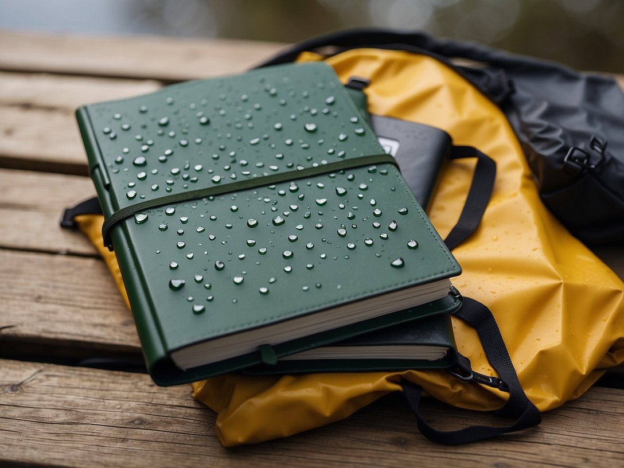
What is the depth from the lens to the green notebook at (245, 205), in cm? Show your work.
Edges: (103, 243), (400, 171)
Actual size across the line of sight ≈ 14.8 cm
Apparent size = √((400 − 103)² + (243 − 171)²) = 306 px
Focal length ≈ 1270 px
Distance = focal length × actual size / apparent size = 1270 × 14.8 / 306 = 61.4 cm
